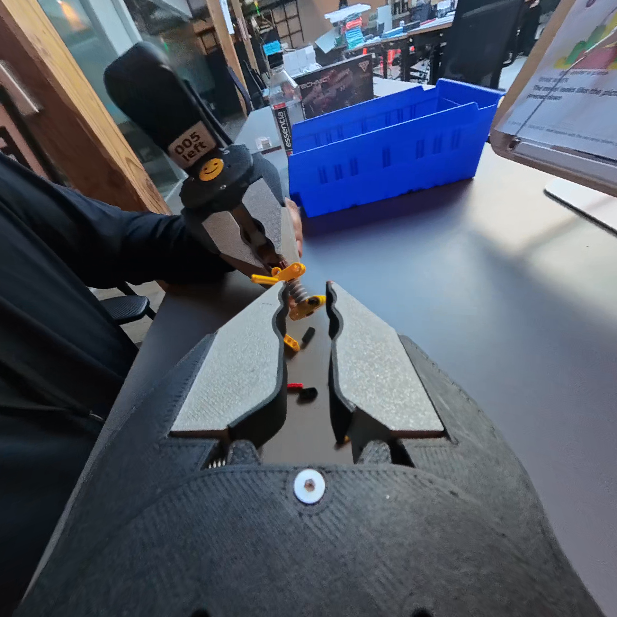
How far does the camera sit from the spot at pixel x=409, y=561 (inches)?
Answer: 1.6 in from the camera.
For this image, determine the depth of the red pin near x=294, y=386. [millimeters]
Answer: I'd say 221 mm.
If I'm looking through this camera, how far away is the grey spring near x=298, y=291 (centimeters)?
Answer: 16.1 cm or so.
